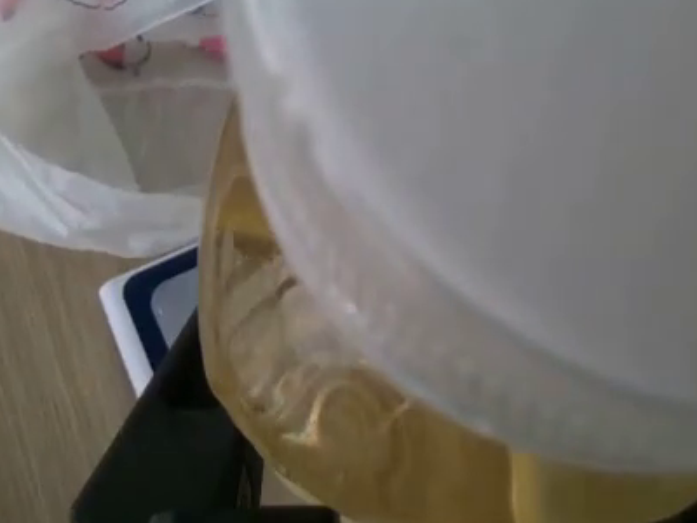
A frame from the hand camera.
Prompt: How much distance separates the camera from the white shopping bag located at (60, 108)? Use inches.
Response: 15.7

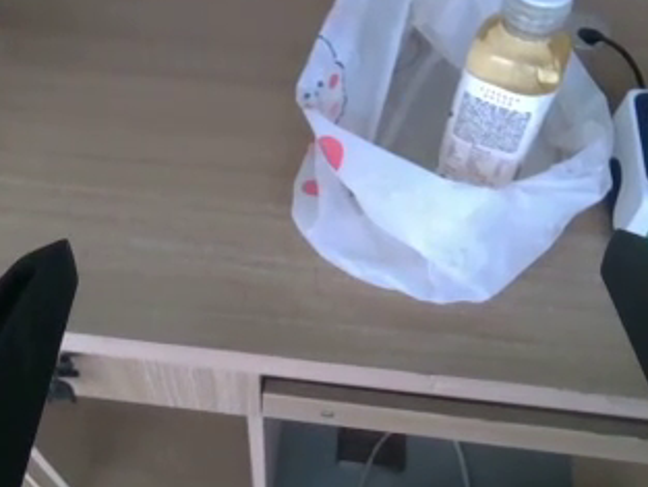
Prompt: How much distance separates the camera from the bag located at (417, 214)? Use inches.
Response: 17.3

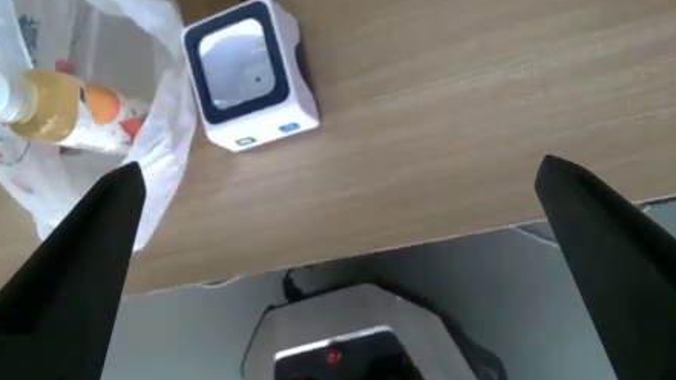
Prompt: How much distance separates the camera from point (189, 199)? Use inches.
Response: 19.9

